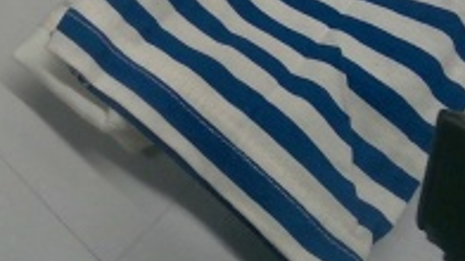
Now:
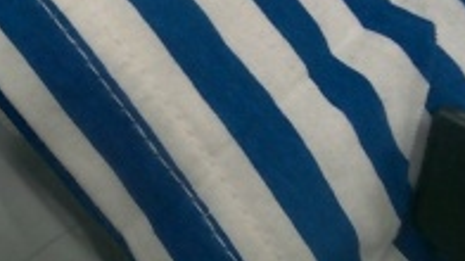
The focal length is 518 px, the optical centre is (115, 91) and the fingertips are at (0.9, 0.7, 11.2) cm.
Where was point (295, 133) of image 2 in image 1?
[279, 111]
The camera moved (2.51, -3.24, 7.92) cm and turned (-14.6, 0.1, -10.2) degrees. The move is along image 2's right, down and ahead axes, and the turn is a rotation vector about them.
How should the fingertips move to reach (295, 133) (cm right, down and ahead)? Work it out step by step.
Match in image 1: (279, 111)
Lens distortion: small
With the camera's turn undone = (279, 111) rotated by (14.6, -0.1, 10.2) degrees = (286, 8)
Parallax in y = 8 - 133 = -125 px
Pixels from centre = 8 - 91 = -83 px
Depth = (focal length * move down - pixels from centre * move ahead) / parallax = (518 * (-3.24) - (-83) * 7.92) / (-125) = (-1678.32 - (-657.36)) / (-125) = -1020.96 / (-125) = 8.2 cm
Right of the camera = (x - centre x) * depth / focal length = (295 - 115) * 8.2 / 518 = 2.8 cm
Down from the camera = (y - centre y) * depth / focal length = (133 - 91) * 8.2 / 518 = 0.7 cm
Offset = (right, down, depth) - fingertips = (2.8, 0.7, 8.2) - (0.9, 0.7, 11.2) = (1.9, 0.0, -3.0) cm
Would closing now pinch that exact spot? maybe
